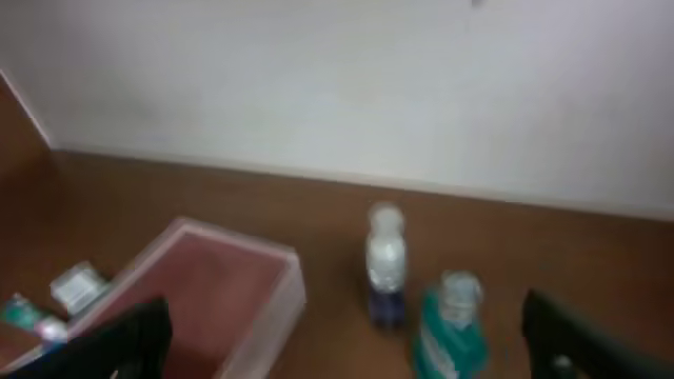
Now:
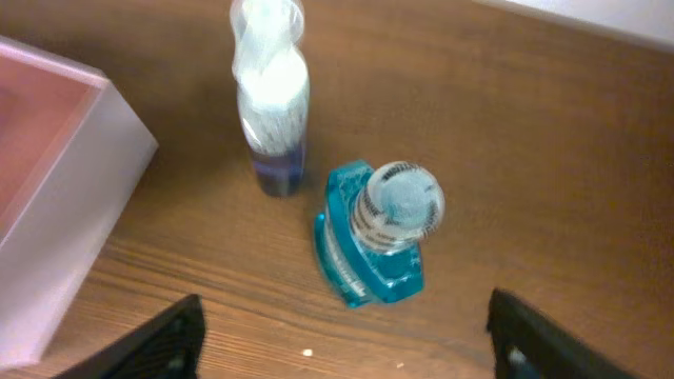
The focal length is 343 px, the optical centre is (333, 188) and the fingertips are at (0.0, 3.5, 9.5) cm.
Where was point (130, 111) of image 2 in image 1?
[301, 276]
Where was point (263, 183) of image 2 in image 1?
[376, 325]
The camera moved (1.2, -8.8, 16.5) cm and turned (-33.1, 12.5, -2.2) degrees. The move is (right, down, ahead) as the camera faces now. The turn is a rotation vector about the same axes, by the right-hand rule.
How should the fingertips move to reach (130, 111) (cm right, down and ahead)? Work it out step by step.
Same point in image 1: (301, 276)
Lens distortion: small
With the camera's turn undone = (301, 276) rotated by (33.1, -12.5, 2.2) degrees = (219, 67)
Disparity in x = 219 - 130 = 89 px
Pixels from centre = 219 - 333 = -114 px
Depth = (focal length * move right - pixels from centre * move ahead) / disparity = (343 * 1.2 - (-114) * 16.5) / 89 = (411.6 - (-1881)) / 89 = 2292.6 / 89 = 25.8 cm
Right of the camera: about -15.5 cm
Down from the camera: about -5.9 cm
From the fingertips = (right, down, depth) - fingertips = (-15.5, -5.9, 25.8) - (0.0, 3.5, 9.5) = (-15.5, -9.4, 16.3) cm
Is that point where the fingertips would close? no
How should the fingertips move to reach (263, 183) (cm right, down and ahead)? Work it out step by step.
Same point in image 1: (376, 325)
Lens distortion: small
With the camera's turn undone = (376, 325) rotated by (33.1, -12.5, 2.2) degrees = (297, 119)
Disparity in y = 119 - 183 = -64 px
Pixels from centre = 119 - 188 = -69 px
Depth = (focal length * move down - pixels from centre * move ahead) / disparity = (343 * (-8.8) - (-69) * 16.5) / (-64) = (-3018.4 - (-1138.5)) / (-64) = -1879.9 / (-64) = 29.4 cm
Right of the camera = (x - centre x) * depth / focal length = (263 - 333) * 29.4 / 343 = -6.0 cm
Down from the camera = (y - centre y) * depth / focal length = (183 - 188) * 29.4 / 343 = -0.4 cm
From the fingertips = (right, down, depth) - fingertips = (-6.0, -0.4, 29.4) - (0.0, 3.5, 9.5) = (-6.0, -3.9, 19.9) cm
Is that point where the fingertips would close? no
